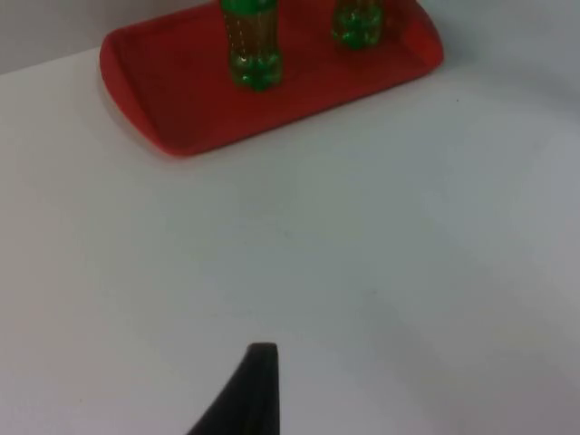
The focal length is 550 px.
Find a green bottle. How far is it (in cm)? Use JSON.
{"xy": [250, 20], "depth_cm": 56.5}
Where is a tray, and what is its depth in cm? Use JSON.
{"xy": [164, 65], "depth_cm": 66.8}
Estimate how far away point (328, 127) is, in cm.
59.6
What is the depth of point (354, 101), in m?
0.622
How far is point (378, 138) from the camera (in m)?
0.583
